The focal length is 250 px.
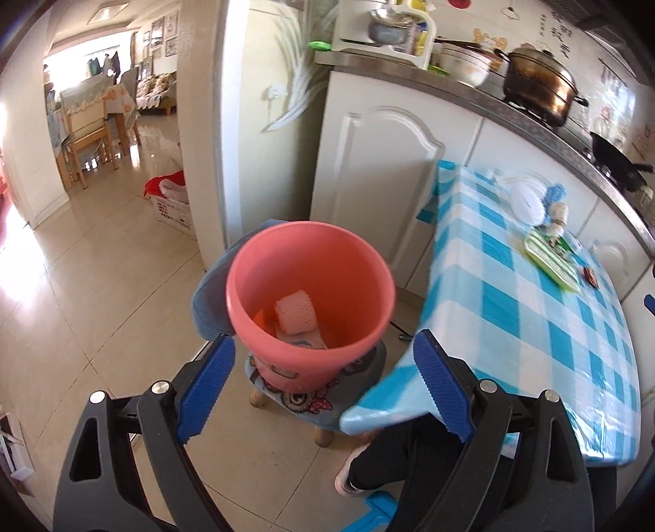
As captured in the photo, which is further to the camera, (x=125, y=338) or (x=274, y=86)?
(x=125, y=338)

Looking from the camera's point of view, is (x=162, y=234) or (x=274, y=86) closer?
(x=274, y=86)

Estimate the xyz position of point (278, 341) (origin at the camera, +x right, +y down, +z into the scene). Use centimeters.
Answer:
(-4.5, 7.3, 23.7)

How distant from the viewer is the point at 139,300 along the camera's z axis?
792 millimetres

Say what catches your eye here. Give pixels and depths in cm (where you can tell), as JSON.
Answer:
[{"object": "counter", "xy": [470, 96], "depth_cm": 39.1}, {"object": "white foam net sleeve", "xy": [296, 311]}, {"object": "pink bucket", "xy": [311, 287], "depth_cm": 45.8}, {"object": "small stool", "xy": [319, 401], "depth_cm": 41.7}]

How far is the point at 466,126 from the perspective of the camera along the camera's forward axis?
0.46 metres

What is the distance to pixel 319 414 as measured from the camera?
1.314ft

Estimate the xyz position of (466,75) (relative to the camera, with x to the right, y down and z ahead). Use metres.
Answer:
(0.332, -0.449, 0.386)

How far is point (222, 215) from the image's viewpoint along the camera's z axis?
1.796 ft

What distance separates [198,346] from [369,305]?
0.63 meters

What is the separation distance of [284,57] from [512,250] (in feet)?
2.11

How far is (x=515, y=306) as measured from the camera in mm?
215

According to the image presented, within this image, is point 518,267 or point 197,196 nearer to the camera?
point 518,267

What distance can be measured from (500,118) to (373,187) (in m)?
0.41

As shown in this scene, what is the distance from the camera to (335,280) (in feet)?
1.41

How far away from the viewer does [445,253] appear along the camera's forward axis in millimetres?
278

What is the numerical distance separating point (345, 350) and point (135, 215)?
58.04 inches

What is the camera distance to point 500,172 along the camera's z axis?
1.584 feet
